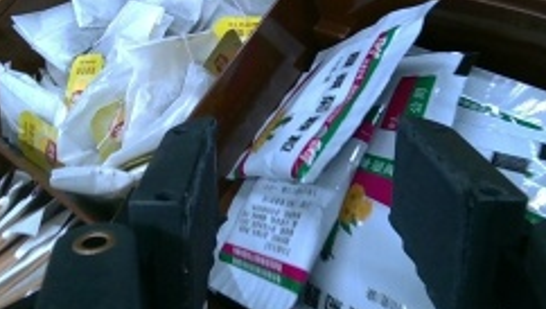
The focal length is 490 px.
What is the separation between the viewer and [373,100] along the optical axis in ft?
0.502

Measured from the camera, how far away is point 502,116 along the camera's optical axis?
0.156 meters

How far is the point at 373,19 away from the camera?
0.190m

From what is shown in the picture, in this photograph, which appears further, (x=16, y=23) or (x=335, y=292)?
(x=16, y=23)

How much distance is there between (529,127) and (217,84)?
0.104 m

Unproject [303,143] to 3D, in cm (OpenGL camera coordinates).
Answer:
(1.0, 0.4, -15.8)

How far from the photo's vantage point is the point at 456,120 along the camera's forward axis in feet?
0.513

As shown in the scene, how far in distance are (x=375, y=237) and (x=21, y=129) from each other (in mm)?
157

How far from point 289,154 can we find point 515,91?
0.249ft

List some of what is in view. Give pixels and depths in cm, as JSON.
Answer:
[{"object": "green-and-white sachets", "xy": [330, 120], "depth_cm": 15.8}]

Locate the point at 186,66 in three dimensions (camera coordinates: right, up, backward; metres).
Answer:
(-0.033, 0.034, -0.186)

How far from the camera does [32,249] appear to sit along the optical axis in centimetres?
17.7

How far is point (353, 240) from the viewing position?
0.150 meters

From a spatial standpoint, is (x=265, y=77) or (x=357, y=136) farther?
(x=265, y=77)

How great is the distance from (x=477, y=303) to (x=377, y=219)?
0.239 feet

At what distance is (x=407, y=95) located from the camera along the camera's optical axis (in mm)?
163

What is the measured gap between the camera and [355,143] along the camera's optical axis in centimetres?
15.7

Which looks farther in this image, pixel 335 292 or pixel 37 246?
pixel 37 246
